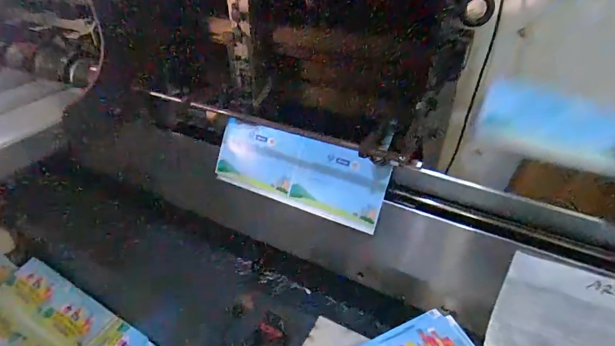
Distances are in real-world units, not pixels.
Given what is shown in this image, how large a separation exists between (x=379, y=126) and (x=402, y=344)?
12.55 inches

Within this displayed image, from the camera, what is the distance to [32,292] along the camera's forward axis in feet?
3.302

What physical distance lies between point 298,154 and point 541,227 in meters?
0.372

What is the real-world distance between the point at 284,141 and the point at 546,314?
457mm

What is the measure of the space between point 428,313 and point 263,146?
0.377m

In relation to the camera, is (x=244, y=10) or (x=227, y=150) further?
(x=227, y=150)

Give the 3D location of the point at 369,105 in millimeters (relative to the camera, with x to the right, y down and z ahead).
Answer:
(99, -108, 579)

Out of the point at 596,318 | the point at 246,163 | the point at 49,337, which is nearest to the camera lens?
the point at 596,318

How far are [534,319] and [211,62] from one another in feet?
2.237

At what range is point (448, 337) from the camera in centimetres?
50.0

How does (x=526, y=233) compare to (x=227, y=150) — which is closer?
(x=526, y=233)

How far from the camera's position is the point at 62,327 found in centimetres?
95.6

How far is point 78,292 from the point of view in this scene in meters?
1.016

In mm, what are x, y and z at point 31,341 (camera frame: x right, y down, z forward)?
(-710, 434, 937)

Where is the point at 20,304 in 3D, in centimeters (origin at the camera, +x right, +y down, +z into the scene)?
(-78.0, 35.9, 98.9)

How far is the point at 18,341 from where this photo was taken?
0.937 meters

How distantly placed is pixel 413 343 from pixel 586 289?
0.227m

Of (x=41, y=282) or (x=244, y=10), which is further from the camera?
(x=41, y=282)

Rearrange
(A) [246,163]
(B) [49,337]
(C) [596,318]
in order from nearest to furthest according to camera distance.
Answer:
(C) [596,318] < (A) [246,163] < (B) [49,337]

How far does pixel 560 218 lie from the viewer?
0.484m

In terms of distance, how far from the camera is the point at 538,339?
0.503 meters

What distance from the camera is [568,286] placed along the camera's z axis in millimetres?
465

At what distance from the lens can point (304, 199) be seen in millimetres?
602
